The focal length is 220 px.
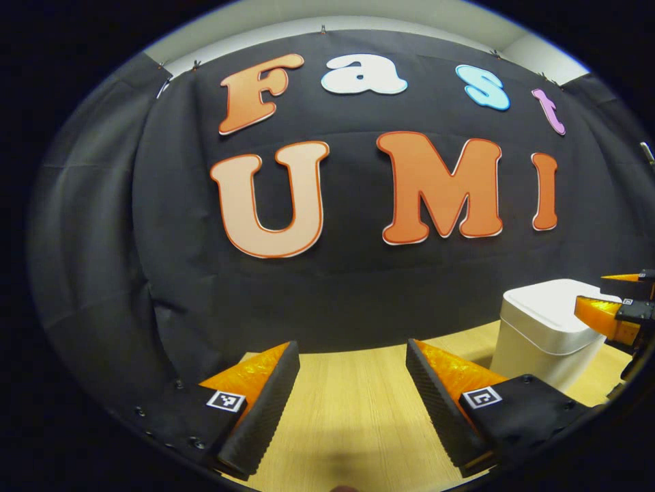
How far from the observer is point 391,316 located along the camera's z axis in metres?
0.565

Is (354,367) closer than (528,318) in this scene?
No

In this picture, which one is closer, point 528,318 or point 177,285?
point 528,318

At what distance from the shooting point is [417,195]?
1.578 feet

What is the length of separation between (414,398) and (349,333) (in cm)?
28.6

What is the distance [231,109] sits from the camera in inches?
18.62

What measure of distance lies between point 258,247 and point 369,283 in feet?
1.002

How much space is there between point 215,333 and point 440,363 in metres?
0.661

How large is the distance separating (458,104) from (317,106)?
408mm

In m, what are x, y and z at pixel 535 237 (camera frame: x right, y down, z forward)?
(0.701, -0.041, 0.490)

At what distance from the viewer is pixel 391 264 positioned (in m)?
0.530

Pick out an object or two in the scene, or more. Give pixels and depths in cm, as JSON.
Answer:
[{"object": "wooden desk", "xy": [349, 403], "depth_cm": 38.0}]

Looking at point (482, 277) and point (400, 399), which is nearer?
point (400, 399)

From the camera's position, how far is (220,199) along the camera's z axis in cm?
52.6

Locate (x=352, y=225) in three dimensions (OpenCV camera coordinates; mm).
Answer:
(59, -55, 515)

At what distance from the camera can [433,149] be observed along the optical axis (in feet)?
1.482

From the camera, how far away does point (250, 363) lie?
4.16 inches

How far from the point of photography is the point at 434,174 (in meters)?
0.465
